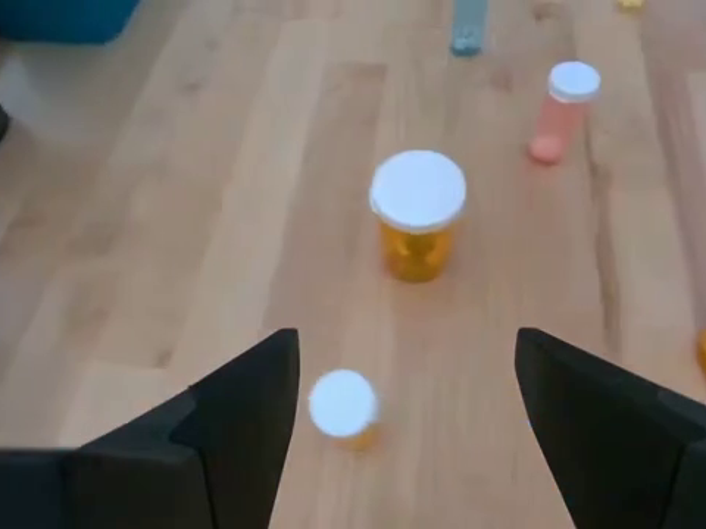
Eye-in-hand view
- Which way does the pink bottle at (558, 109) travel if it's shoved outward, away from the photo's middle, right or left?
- right
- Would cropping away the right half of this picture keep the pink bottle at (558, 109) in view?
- no
